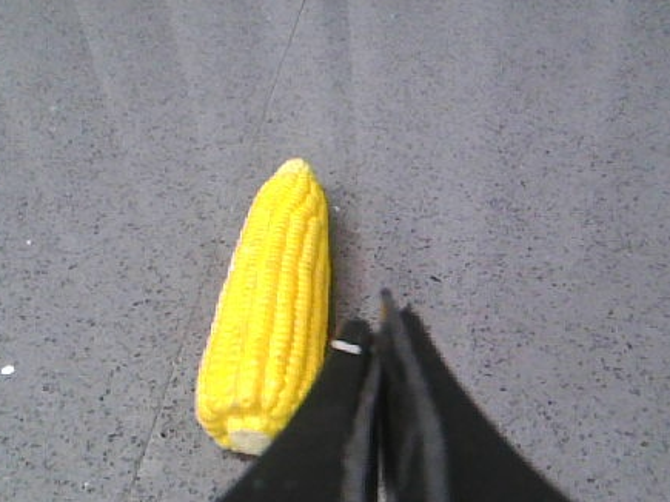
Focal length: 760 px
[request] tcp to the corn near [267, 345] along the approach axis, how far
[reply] 17 cm.
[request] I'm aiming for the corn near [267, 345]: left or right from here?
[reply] Left.
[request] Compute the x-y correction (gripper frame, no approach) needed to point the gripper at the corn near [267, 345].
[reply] 5 cm to the left, 11 cm down.
